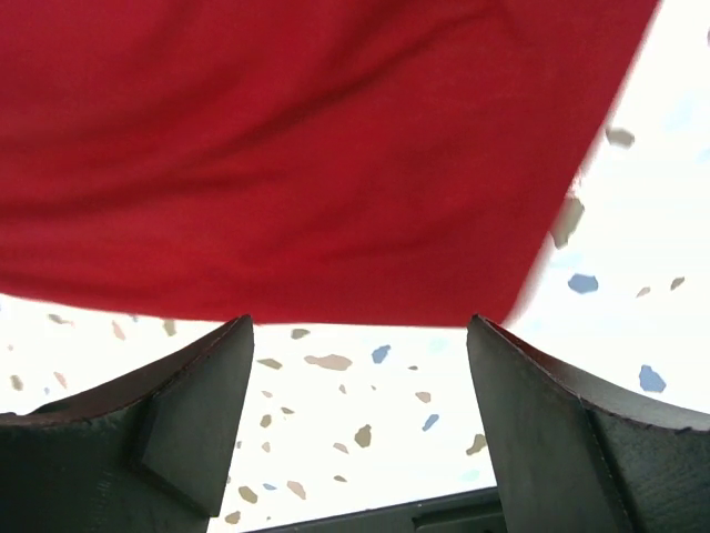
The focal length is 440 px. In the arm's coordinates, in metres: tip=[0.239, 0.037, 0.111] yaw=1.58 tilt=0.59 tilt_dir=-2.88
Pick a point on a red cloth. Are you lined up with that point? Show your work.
Red cloth: pixel (363, 161)
Spot straight below the gripper: (391, 253)
Gap right in the image ≈ -0.016 m
Gap up in the image ≈ 0.049 m
Image right, in the arm's axes = (cos(yaw), sin(yaw)) = (cos(1.58), sin(1.58)) = (-0.009, 1.000)
Image up, in the arm's axes = (-sin(yaw), cos(yaw)) = (-1.000, -0.009)
Move = gap right × image right + gap up × image up = -0.016 × (-0.009, 1.000) + 0.049 × (-1.000, -0.009) = (-0.049, -0.016) m
New position = tip + move = (0.239, 0.037) + (-0.049, -0.016) = (0.190, 0.021) m
Length of the move = √((-0.049)² + (-0.016)²) = 0.052 m
Lined up (within 0.02 m)? 0.052 ≥ 0.02, so no
